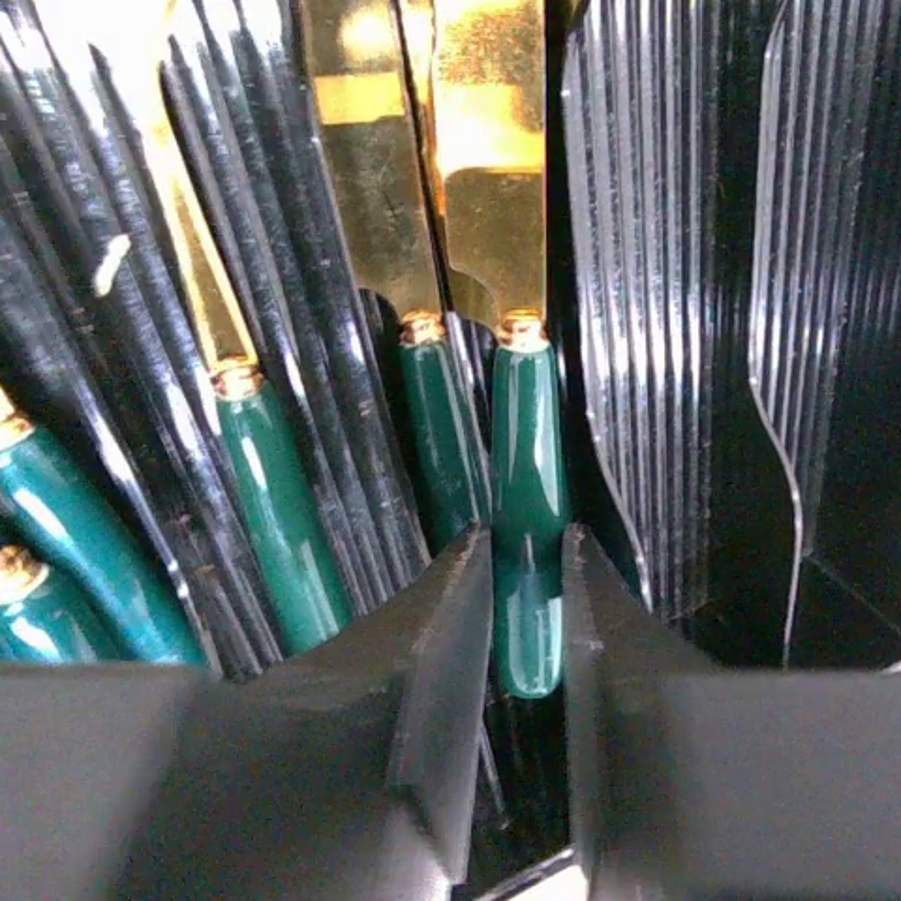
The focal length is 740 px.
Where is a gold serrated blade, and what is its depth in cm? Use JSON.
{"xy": [490, 55], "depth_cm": 11.5}
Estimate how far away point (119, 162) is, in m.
0.108
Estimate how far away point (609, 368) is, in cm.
16.5
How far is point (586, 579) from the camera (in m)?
0.115
